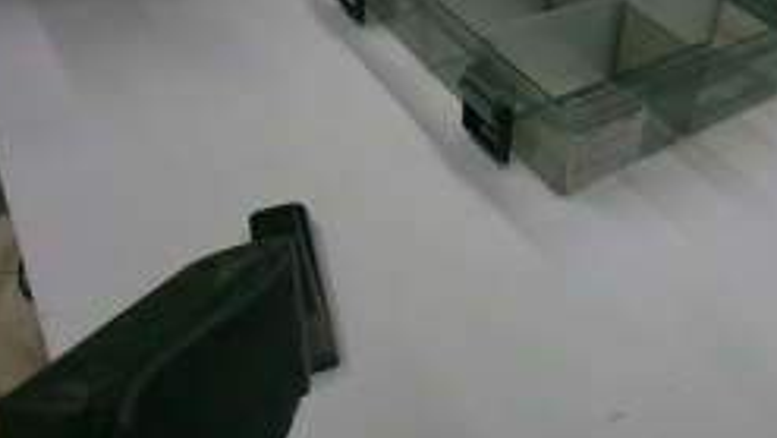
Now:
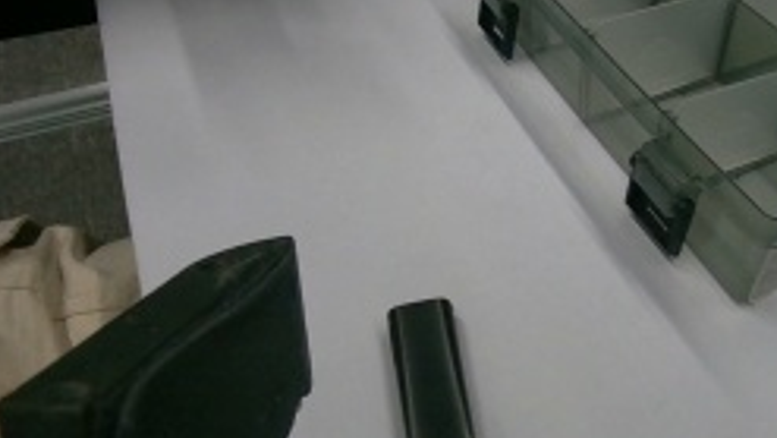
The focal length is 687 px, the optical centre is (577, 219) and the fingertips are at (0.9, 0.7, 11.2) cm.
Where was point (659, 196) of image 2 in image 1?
[483, 110]
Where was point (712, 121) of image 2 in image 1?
[528, 47]
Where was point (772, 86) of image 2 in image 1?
[577, 16]
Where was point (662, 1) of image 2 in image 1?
out of view
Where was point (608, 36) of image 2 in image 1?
out of view
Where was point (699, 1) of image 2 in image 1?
out of view
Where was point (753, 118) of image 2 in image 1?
[567, 46]
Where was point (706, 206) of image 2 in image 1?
[524, 115]
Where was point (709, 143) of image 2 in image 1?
[525, 64]
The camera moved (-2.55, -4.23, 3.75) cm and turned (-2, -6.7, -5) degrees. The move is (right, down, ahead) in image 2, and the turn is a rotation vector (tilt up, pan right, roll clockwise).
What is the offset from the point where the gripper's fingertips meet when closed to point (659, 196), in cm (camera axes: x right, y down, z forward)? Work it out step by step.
Same point in image 1: (483, 110)
Lens distortion: small
Corrected for the turn = (483, 110) rotated by (2, 6.7, 5) degrees = (574, 82)
Parallax in y = 82 - 196 = -114 px
Pixels from centre = 82 - 219 = -137 px
Depth = (focal length · move down - pixels from centre · move ahead) / parallax = (687 · (-4.23) - (-137) · 3.75) / (-114) = (-2906.01 - (-513.75)) / (-114) = -2392.26 / (-114) = 21.0 cm
Right of the camera = (x - centre x) · depth / focal length = (659 - 577) · 21.0 / 687 = 2.5 cm
Down from the camera = (y - centre y) · depth / focal length = (196 - 219) · 21.0 / 687 = -0.7 cm
Offset = (right, down, depth) - fingertips = (2.5, -0.7, 21.0) - (0.9, 0.7, 11.2) = (1.6, -1.4, 9.8) cm
If I closed now, would that point be between the fingertips? no
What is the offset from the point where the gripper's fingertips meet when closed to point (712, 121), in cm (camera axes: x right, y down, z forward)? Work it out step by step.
Same point in image 1: (528, 47)
Lens distortion: small
Corrected for the turn = (528, 47) rotated by (2, 6.7, 5) degrees = (625, 21)
Parallax in y = 21 - 121 = -100 px
Pixels from centre = 21 - 219 = -198 px
Depth = (focal length · move down - pixels from centre · move ahead) / parallax = (687 · (-4.23) - (-198) · 3.75) / (-100) = (-2906.01 - (-742.5)) / (-100) = -2163.51 / (-100) = 21.6 cm
Right of the camera = (x - centre x) · depth / focal length = (712 - 577) · 21.6 / 687 = 4.2 cm
Down from the camera = (y - centre y) · depth / focal length = (121 - 219) · 21.6 / 687 = -3.1 cm
Offset = (right, down, depth) - fingertips = (4.2, -3.1, 21.6) - (0.9, 0.7, 11.2) = (3.3, -3.8, 10.4) cm
If I closed now, would that point be between the fingertips? no
